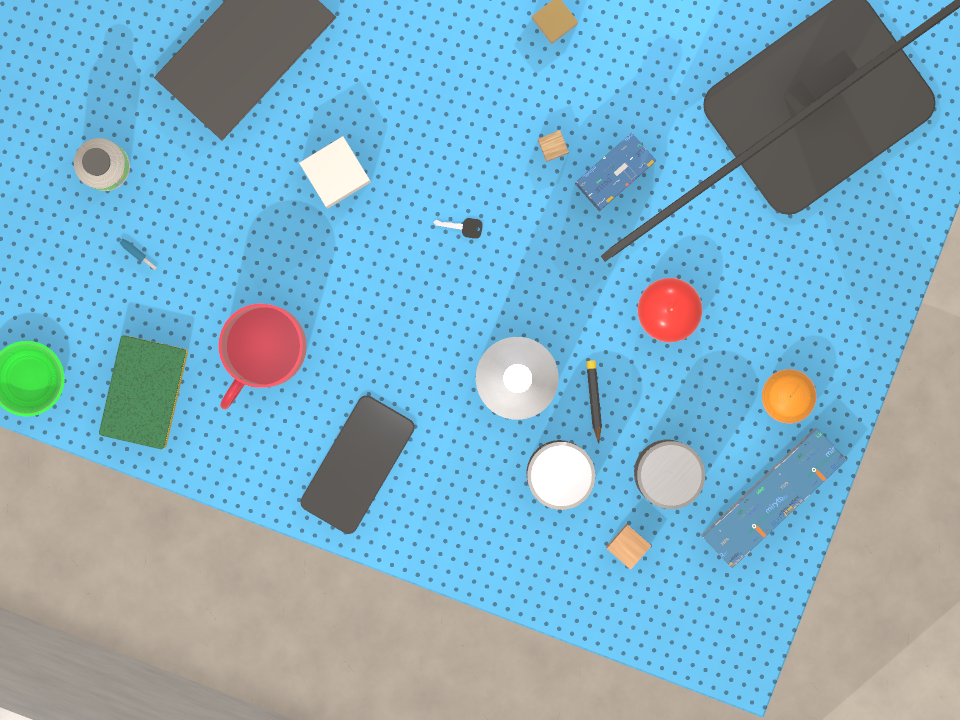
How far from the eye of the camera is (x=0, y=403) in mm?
4865

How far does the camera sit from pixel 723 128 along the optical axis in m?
4.89

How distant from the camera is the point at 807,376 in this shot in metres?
4.87

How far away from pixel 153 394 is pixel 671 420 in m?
0.57

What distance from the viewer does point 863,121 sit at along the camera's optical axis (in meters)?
4.89

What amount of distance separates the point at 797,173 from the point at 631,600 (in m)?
0.51

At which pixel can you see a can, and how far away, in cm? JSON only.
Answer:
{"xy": [560, 475], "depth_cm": 478.8}

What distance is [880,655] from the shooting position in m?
5.81

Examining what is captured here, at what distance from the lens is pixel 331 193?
4.84 metres

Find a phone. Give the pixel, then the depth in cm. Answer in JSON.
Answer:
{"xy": [357, 464], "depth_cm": 489.0}

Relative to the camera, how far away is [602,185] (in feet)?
15.87

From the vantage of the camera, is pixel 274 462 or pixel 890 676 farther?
pixel 890 676

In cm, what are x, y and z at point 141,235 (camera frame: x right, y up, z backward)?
(-37.6, 13.8, -489.8)

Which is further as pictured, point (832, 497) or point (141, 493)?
point (141, 493)

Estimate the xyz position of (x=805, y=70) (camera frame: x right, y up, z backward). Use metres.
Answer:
(0.361, 0.321, -4.888)

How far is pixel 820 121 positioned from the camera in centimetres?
488.8

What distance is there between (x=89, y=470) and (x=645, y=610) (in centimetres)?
115.7

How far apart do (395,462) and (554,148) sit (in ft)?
1.28
